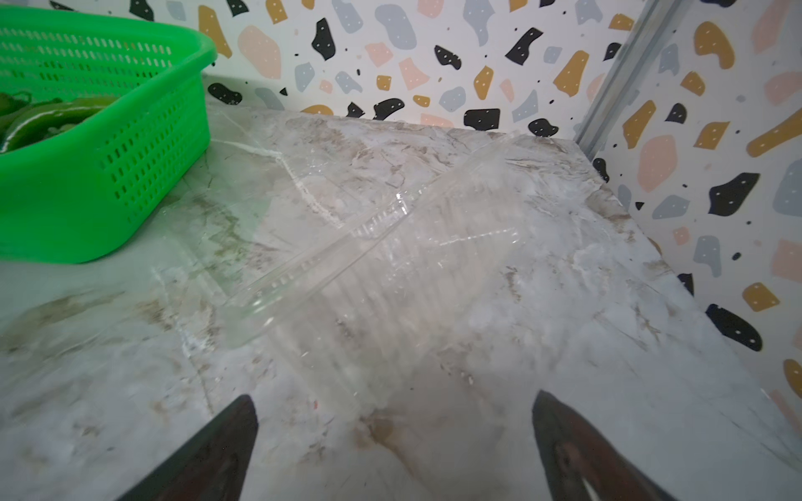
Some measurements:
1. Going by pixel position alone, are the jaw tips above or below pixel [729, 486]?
above
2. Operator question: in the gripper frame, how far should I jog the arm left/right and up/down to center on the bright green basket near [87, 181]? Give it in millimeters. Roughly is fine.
left 202, up 43
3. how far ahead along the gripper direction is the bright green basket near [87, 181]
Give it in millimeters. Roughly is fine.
117
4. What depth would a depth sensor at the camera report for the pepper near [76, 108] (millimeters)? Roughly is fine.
256
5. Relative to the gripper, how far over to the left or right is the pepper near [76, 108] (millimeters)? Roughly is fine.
left 293
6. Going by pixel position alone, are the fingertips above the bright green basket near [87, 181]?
no
